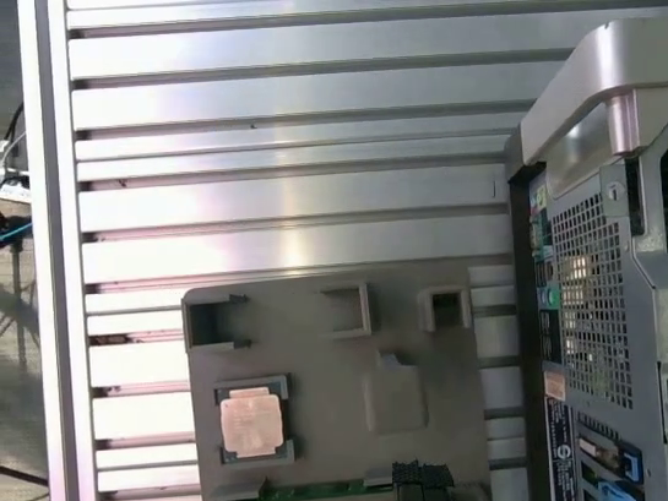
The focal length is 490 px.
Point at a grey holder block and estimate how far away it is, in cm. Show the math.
Pixel: (396, 409)
Edges: (364, 397), (420, 389)
Size in the image = √((420 − 364)² + (397 − 389)²) = 57 px
Real size ≈ 2.7 cm
Depth = focal length × real size / size in the image = 490 × 2.7 / 57 = 23.2 cm
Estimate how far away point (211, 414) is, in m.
0.361
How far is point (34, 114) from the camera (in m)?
0.368
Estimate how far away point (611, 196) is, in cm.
22.4
